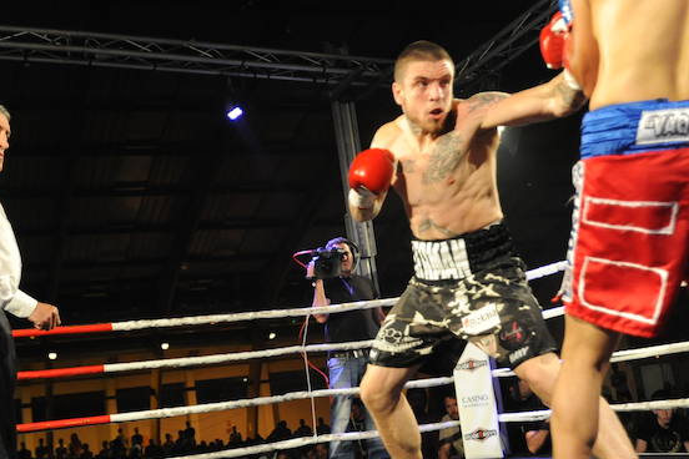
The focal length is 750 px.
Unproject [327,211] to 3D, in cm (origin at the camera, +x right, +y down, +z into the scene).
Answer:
(-30, -31, 1298)

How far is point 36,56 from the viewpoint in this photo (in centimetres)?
719

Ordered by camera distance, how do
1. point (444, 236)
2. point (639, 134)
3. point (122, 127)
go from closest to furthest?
point (639, 134), point (444, 236), point (122, 127)

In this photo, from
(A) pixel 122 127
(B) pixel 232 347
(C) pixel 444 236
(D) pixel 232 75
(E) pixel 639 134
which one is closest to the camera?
(E) pixel 639 134

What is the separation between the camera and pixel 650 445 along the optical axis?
6.81 metres

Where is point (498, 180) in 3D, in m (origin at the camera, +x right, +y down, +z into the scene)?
(2.60, -0.83, 13.05)

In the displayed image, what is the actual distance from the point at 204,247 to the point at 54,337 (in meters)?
3.41

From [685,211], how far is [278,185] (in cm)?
1097

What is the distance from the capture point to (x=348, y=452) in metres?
4.48

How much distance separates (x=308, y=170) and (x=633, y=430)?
657 cm

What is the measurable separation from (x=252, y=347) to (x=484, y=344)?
14.1 meters

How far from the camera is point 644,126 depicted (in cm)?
136

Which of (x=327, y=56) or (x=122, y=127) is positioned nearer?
(x=327, y=56)

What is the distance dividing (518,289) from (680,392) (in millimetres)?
9157

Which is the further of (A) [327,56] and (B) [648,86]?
(A) [327,56]

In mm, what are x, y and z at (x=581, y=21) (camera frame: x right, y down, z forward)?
(449, -395, 1493)

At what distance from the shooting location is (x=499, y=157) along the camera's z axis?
37.1ft

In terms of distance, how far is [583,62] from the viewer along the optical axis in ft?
5.05

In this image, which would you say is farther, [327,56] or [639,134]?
[327,56]

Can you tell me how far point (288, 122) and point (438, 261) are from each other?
911 cm

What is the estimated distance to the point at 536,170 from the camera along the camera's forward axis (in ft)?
42.8

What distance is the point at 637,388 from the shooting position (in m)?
15.3

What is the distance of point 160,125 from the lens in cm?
1036
